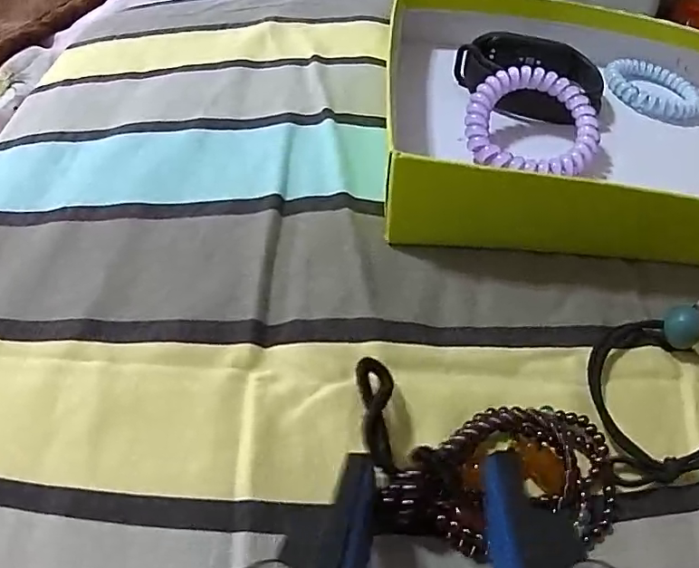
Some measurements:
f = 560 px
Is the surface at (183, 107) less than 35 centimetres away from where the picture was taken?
Yes.
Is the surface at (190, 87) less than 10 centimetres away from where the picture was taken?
No.
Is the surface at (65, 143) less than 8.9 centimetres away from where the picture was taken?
No.
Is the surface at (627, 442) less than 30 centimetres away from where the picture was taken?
Yes.
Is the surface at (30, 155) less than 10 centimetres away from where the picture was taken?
No.
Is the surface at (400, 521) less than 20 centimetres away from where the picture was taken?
Yes.
